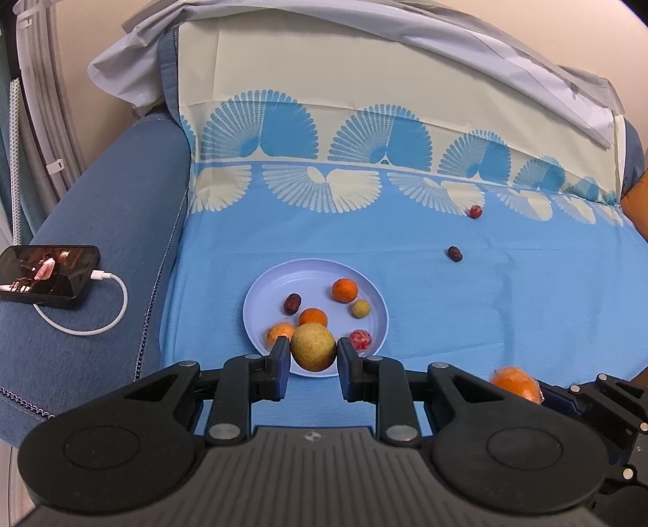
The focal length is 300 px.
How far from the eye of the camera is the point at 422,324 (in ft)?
1.408

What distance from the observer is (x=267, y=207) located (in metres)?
0.597

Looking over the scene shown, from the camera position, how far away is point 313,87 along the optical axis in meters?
0.574

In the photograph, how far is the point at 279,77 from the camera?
548 mm

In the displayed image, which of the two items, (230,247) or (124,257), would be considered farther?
(230,247)

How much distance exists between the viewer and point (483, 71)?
0.560 meters

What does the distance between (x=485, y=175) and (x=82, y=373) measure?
97.5cm

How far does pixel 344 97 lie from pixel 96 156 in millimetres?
814

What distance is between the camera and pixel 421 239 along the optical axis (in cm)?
56.6

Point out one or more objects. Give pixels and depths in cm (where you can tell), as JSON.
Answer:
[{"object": "phone", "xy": [49, 276]}, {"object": "pale blue plate", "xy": [259, 296], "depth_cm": 42.7}, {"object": "white charging cable", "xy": [103, 328]}, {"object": "red fruit", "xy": [475, 211], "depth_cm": 61.9}, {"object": "dark date", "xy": [292, 303], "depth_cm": 41.5}, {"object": "yellow-green round fruit", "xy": [313, 347], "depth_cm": 13.3}]

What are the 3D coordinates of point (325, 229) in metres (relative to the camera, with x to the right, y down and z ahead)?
(0.019, -0.077, 0.563)

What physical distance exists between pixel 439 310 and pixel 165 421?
1.493ft

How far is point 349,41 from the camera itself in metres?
0.519

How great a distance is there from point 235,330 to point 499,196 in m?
0.763

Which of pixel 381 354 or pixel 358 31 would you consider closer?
pixel 381 354

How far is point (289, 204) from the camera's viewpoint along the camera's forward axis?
1.991 ft

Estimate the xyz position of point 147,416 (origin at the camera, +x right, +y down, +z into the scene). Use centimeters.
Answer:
(-4.1, 3.6, 5.9)
